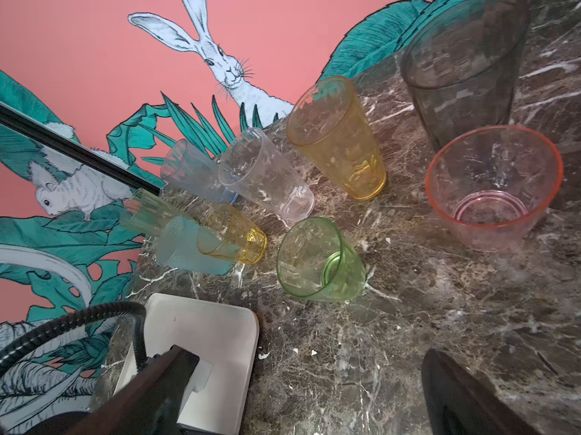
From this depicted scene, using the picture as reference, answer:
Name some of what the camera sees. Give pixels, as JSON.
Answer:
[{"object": "pink glass", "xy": [492, 189]}, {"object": "smoky grey glass", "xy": [462, 68]}]

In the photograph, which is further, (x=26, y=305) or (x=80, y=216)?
(x=80, y=216)

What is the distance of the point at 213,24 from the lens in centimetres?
44.4

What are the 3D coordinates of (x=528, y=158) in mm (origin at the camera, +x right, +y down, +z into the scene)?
(188, -44, 186)

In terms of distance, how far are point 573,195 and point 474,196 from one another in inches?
2.92

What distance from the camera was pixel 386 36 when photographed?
0.424 m

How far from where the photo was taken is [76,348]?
65.5cm

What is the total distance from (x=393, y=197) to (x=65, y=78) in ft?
2.374

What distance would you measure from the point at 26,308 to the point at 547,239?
958 mm

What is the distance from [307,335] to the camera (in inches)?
12.52

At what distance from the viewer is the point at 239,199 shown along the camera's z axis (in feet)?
1.790

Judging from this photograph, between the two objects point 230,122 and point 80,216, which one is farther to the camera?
point 80,216

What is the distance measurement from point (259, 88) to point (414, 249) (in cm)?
44.1

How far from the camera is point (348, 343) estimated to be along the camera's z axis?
28.2 cm

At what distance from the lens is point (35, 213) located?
2.149ft

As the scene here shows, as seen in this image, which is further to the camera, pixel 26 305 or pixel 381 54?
pixel 26 305

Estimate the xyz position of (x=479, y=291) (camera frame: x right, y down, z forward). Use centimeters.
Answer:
(18.4, 6.7, 22.7)

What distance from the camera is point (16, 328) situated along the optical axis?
58.2cm
